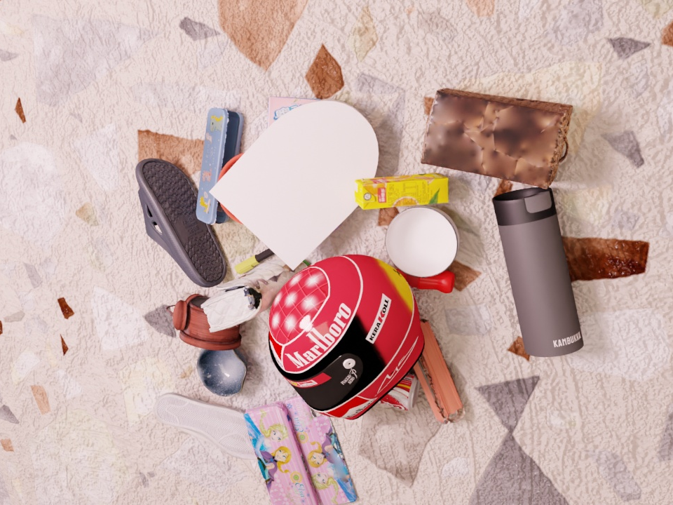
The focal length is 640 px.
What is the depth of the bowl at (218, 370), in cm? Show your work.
Opposite edges: (196, 370), (247, 370)
True size across the view ≈ 9.8 cm
Size in pixels = 247 − 196 = 51 px
Distance from the camera = focal length × true size ÷ size in pixels = 640 × 9.8 ÷ 51 = 123.0 cm
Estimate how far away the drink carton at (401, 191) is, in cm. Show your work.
Opposite edges: (354, 194), (448, 186)
True size across the view ≈ 14.6 cm
Size in pixels = √((448 − 354)² + (194 − 186)²) = 94 px
Distance from the camera = focal length × true size ÷ size in pixels = 640 × 14.6 ÷ 94 = 99.4 cm
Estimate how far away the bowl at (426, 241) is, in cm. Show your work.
Opposite edges: (385, 241), (458, 241)
True size across the view ≈ 11.7 cm
Size in pixels = 458 − 385 = 73 px
Distance from the camera = focal length × true size ÷ size in pixels = 640 × 11.7 ÷ 73 = 102.6 cm
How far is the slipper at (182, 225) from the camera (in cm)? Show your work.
Opposite edges: (149, 158), (204, 287)
True size across the view ≈ 26.5 cm
Size in pixels = √((204 − 149)² + (287 − 158)²) = 140 px
Distance from the camera = focal length × true size ÷ size in pixels = 640 × 26.5 ÷ 140 = 121.1 cm
